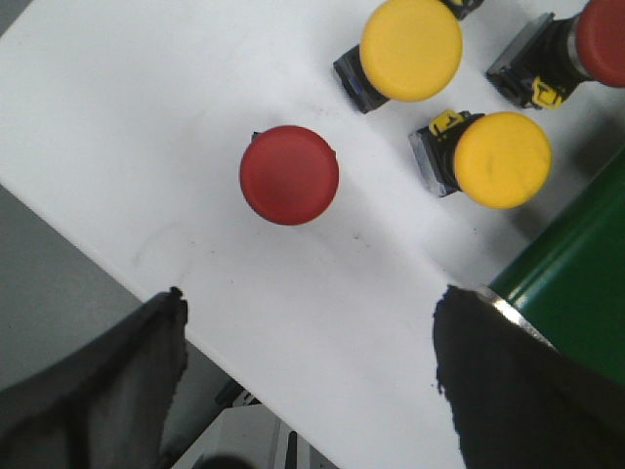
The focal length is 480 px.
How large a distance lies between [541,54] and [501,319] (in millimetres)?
165

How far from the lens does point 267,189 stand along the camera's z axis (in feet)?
0.601

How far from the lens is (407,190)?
26.3 cm

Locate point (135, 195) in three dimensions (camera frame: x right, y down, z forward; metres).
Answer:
(-0.094, -0.009, 0.253)

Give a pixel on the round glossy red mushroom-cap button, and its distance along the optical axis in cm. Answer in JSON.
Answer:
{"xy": [288, 173], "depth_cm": 18.3}

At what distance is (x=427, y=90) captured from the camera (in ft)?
0.593

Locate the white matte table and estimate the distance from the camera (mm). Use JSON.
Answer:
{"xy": [147, 116], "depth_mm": 247}

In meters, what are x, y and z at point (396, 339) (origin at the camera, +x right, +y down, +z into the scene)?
(0.048, 0.073, 0.275)

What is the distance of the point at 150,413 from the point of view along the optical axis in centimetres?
9.5

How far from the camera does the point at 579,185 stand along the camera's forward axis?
0.268 m

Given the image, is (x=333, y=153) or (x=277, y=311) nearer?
(x=333, y=153)

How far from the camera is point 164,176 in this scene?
0.252 m

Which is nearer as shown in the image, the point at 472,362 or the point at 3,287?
the point at 472,362

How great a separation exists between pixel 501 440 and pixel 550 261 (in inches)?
5.33

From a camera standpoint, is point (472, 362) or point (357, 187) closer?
point (472, 362)

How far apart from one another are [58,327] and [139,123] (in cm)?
95.9

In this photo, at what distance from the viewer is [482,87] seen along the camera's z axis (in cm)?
25.8

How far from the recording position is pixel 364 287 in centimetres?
26.9

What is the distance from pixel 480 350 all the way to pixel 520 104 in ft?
0.637
